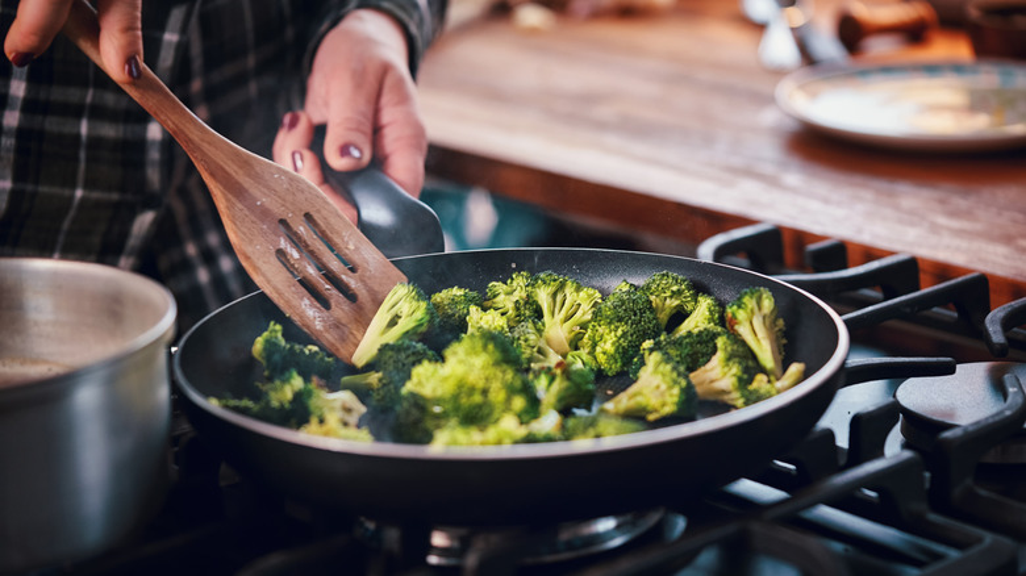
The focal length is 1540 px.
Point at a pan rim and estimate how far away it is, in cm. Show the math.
Location: (536, 447)
Edge pixels: (194, 405), (841, 368)
Apparent size = √((841 − 194)² + (405 − 368)²) = 648 px
Actual size ≈ 26.2 cm
Distance = focal length × actual size / apparent size = 1540 × 26.2 / 648 = 62.3 cm
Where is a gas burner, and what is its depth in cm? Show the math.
Location: (525, 538)
Edge pixels: (362, 538), (680, 530)
Apparent size = √((680 − 362)² + (538 − 530)²) = 318 px
Actual size ≈ 14.1 cm
Distance = focal length × actual size / apparent size = 1540 × 14.1 / 318 = 68.3 cm
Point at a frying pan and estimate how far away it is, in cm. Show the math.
Location: (520, 464)
Edge pixels: (199, 428), (830, 396)
Apparent size = √((830 − 199)² + (428 − 396)²) = 632 px
Actual size ≈ 26.2 cm
Distance = focal length × actual size / apparent size = 1540 × 26.2 / 632 = 63.8 cm
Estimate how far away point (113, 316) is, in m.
0.70
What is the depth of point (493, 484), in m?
0.62
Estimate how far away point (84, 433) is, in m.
0.62
